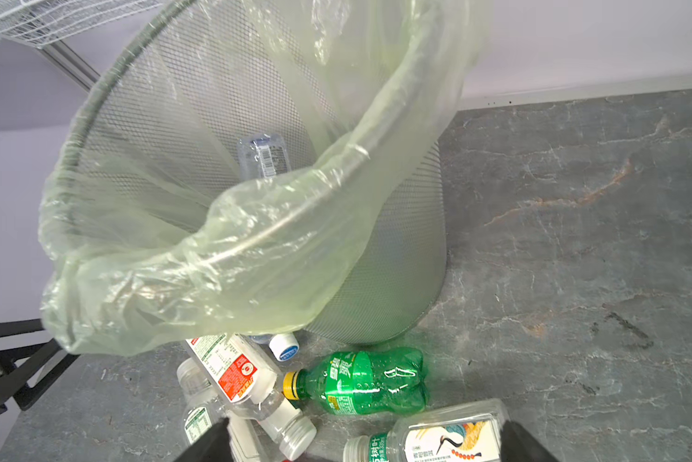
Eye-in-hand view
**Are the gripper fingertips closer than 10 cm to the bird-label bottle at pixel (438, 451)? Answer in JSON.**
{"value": false}

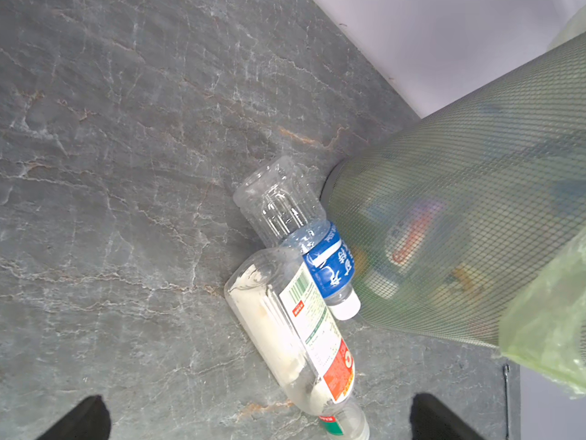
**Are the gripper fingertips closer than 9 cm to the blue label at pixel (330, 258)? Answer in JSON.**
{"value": false}

